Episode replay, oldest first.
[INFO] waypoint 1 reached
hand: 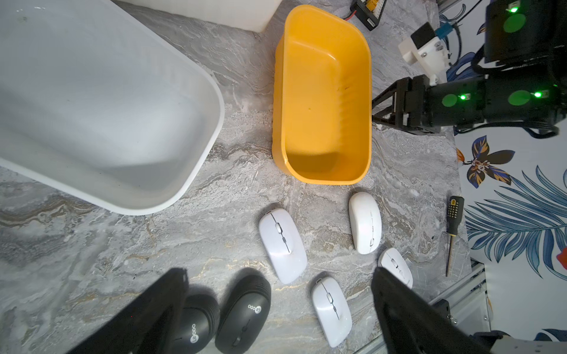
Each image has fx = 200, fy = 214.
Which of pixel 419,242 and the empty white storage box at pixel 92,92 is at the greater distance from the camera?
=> pixel 419,242
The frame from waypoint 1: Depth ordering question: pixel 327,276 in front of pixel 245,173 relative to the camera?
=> nope
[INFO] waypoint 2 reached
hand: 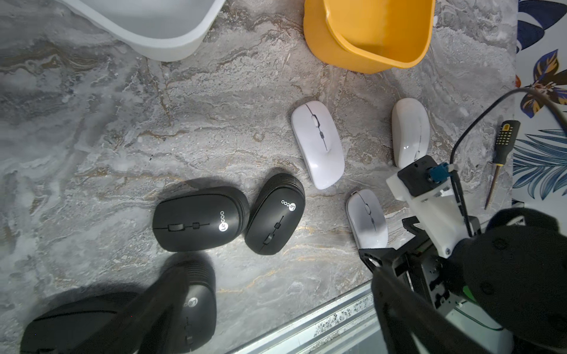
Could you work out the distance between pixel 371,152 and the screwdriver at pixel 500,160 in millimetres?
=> 369 millimetres
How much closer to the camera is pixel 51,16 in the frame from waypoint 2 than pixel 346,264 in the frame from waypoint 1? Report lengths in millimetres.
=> 208 millimetres
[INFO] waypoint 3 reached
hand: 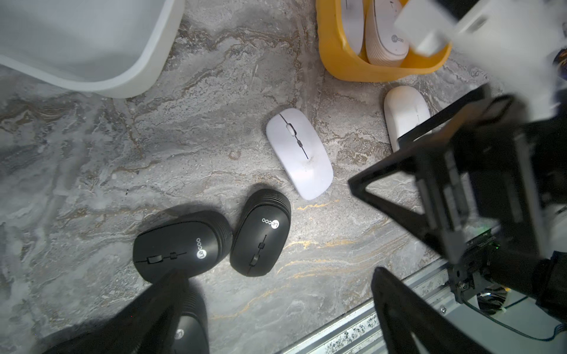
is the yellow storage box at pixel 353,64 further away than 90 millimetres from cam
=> yep
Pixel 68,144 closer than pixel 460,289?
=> yep
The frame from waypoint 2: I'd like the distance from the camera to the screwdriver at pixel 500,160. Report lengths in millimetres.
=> 443 millimetres
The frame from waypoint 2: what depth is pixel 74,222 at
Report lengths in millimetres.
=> 185 millimetres
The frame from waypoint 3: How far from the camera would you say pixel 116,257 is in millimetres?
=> 207 millimetres
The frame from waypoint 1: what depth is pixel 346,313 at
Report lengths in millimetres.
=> 352 millimetres
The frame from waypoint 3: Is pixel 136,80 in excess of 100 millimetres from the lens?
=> yep
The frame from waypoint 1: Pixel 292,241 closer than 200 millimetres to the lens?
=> nope
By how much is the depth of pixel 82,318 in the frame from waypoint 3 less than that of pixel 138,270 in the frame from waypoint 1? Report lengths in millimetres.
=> 42 millimetres
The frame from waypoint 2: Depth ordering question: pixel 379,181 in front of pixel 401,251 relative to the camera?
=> nope
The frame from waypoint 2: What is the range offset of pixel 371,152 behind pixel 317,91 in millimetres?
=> 45 millimetres
